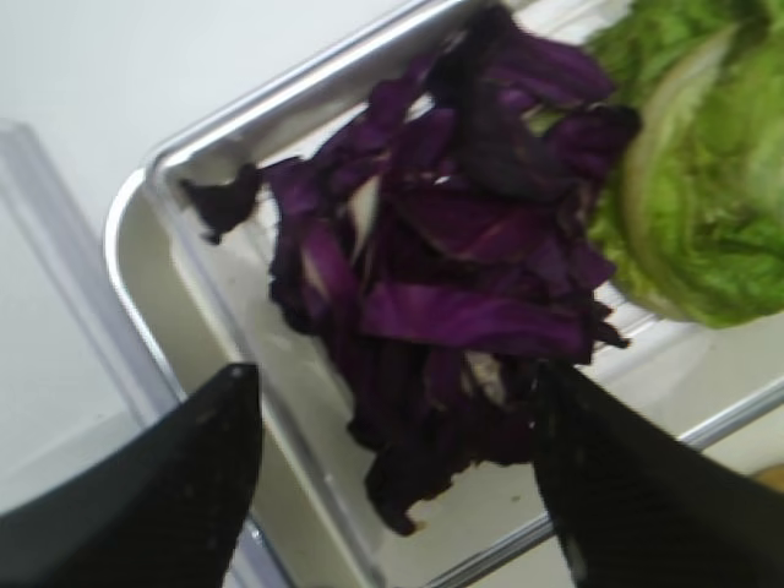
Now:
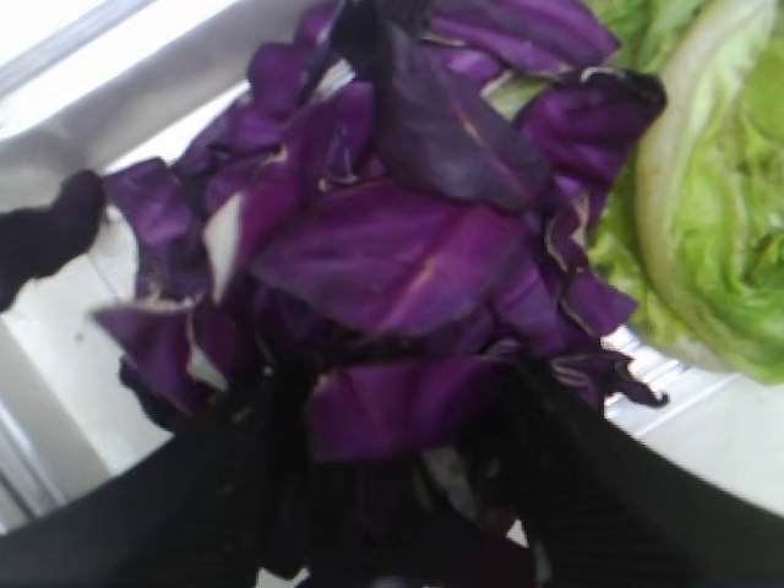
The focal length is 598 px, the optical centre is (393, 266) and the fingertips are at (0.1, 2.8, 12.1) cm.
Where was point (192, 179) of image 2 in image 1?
[322, 171]
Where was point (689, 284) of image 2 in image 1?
[656, 251]
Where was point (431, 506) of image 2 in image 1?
[472, 394]
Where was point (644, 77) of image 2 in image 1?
[630, 110]
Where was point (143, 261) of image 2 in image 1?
[283, 227]
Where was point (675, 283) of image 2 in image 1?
[647, 250]
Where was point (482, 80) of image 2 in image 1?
[522, 109]
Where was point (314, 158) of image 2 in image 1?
[405, 159]
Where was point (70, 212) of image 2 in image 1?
[241, 190]
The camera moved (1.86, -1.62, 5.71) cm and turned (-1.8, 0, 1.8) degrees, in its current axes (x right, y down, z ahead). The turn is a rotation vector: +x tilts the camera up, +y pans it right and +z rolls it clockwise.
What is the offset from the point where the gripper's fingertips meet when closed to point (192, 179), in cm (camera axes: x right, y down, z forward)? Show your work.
Same point in image 1: (322, 171)
Lens distortion: small
With the camera's turn undone = (322, 171) rotated by (1.8, 0, -1.8) degrees = (318, 154)
Parallax in x = 318 − 192 = 126 px
Pixels from centre = 318 − 393 = -75 px
Depth = (focal length × move right − pixels from centre × move ahead) / parallax = (598 × 1.86 − (-75) × 5.71) / 126 = (1112.28 − (-428.25)) / 126 = 1540.53 / 126 = 12.2 cm
Right of the camera = (x − centre x) × depth / focal length = (192 − 393) × 12.2 / 598 = -4.1 cm
Down from the camera = (y − centre y) × depth / focal length = (179 − 266) × 12.2 / 598 = -1.8 cm
From the fingertips = (right, down, depth) − fingertips = (-4.1, -1.8, 12.2) − (0.1, 2.8, 12.1) = (-4.2, -4.6, 0.1) cm
Would the fingertips close on that exact spot? no
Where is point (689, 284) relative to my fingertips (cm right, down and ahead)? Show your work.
Same point in image 1: (656, 251)
Lens distortion: small
With the camera's turn undone = (656, 251) rotated by (1.8, 0, -1.8) degrees = (655, 224)
Parallax in y = 224 − 284 = -60 px
Pixels from centre = 224 − 266 = -42 px
Depth = (focal length × move down − pixels from centre × move ahead) / parallax = (598 × (-1.62) − (-42) × 5.71) / (-60) = (-968.76 − (-239.82)) / (-60) = -728.94 / (-60) = 12.1 cm
Right of the camera = (x − centre x) × depth / focal length = (689 − 393) × 12.1 / 598 = 6.0 cm
Down from the camera = (y − centre y) × depth / focal length = (284 − 266) × 12.1 / 598 = 0.4 cm
From the fingertips = (right, down, depth) − fingertips = (6.0, 0.4, 12.1) − (0.1, 2.8, 12.1) = (5.9, -2.4, 0.0) cm
Would the fingertips close on that exact spot? no
